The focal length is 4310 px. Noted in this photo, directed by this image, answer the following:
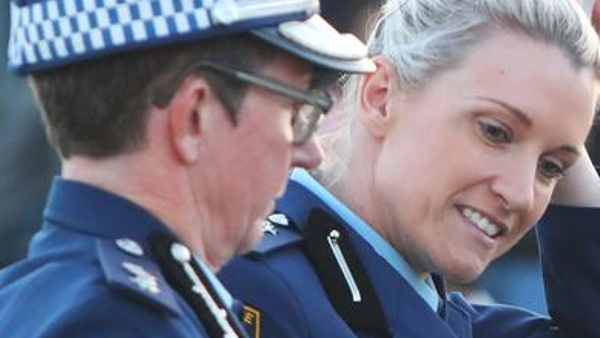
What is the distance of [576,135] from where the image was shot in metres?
6.81

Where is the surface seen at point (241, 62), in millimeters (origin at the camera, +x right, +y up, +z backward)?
(-76, 138, -5586)

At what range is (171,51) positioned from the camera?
5.52 metres

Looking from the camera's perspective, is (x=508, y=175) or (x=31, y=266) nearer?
(x=31, y=266)

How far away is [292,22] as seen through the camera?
5.73 meters

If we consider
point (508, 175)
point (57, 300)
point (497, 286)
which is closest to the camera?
point (57, 300)

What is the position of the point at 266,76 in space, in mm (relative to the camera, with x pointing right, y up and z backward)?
(-44, 121, -5629)

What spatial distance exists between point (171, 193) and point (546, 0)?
1422 mm

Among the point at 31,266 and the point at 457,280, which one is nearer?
the point at 31,266

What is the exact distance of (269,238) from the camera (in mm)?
6592

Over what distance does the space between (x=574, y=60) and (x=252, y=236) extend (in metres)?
1.17

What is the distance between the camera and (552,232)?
749 centimetres

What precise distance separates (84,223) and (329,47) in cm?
46

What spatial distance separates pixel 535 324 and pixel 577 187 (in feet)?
0.94

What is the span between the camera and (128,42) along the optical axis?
17.9 feet

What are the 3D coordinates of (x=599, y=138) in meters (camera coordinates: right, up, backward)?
(0.95, 0.10, -13.63)

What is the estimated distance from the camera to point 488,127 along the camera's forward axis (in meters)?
6.72

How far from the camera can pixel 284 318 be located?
20.8 ft

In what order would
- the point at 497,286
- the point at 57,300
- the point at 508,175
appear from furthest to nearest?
the point at 497,286
the point at 508,175
the point at 57,300

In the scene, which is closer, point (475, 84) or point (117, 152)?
point (117, 152)

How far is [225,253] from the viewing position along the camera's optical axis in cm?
579

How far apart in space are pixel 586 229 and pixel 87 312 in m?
2.27
